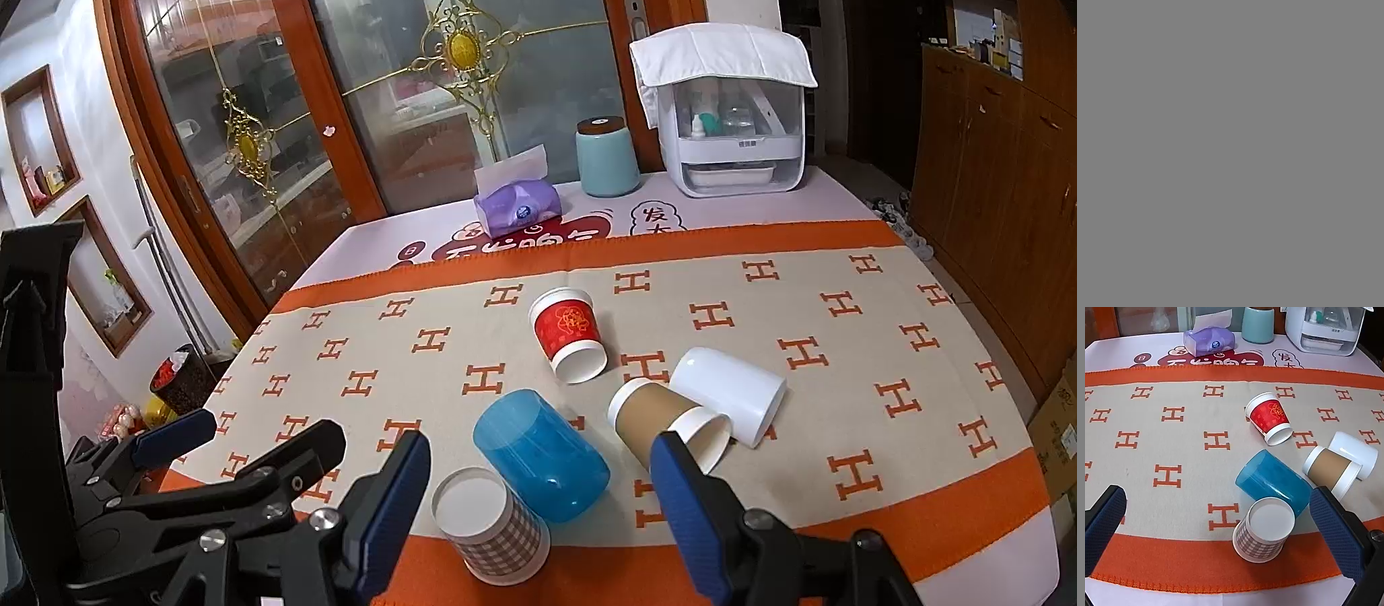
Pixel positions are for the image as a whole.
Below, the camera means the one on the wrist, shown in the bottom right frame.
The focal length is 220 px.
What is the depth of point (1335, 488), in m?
0.277
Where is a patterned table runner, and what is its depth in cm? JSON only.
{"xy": [1144, 433], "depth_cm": 41.0}
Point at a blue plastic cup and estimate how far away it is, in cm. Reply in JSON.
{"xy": [1271, 481], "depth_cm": 27.7}
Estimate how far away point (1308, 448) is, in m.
0.388
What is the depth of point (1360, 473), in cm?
30.6
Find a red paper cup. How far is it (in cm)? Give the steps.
Location: (1268, 418)
Edges: (1255, 396), (1281, 443)
Apparent size = √((1281 − 1255)² + (443 − 396)²) = 54 px
Physical size ≈ 9.7 cm
Depth = focal length × physical size / apparent size = 220 × 9.7 / 54 = 39.5 cm
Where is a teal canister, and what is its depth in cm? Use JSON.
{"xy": [1257, 321], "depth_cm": 63.9}
